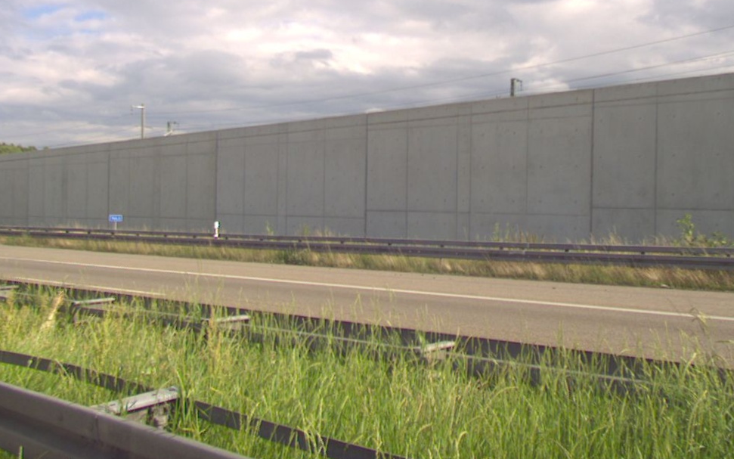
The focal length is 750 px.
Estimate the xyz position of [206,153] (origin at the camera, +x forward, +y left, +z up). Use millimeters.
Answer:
(38622, 8209, 3786)

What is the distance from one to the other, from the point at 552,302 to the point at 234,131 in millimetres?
25599

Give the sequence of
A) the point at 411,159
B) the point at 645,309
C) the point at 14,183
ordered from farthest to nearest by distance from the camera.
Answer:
the point at 14,183
the point at 411,159
the point at 645,309

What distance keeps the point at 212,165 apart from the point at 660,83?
22.6 metres

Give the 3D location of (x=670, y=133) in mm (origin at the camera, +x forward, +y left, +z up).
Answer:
(23587, -9575, 2939)

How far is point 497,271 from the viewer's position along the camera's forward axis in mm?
20649

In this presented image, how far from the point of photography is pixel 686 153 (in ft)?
76.5

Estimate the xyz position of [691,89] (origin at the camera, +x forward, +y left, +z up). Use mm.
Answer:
(23144, -10066, 4225)

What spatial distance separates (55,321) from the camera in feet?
23.5

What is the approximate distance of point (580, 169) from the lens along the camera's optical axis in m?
25.6

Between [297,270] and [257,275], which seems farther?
[297,270]

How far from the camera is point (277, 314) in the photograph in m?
11.9

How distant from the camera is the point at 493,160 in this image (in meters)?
27.7

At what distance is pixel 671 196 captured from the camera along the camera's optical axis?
23.6 meters

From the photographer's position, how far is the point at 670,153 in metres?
23.6

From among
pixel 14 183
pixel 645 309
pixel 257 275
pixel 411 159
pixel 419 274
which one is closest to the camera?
pixel 645 309

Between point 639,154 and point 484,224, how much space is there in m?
6.19

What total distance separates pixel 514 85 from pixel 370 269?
149 feet

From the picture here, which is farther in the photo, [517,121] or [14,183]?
[14,183]

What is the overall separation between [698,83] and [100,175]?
3422 cm

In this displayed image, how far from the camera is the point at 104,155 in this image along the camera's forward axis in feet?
147

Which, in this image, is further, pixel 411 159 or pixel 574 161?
pixel 411 159

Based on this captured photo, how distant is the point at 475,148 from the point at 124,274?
1364 centimetres
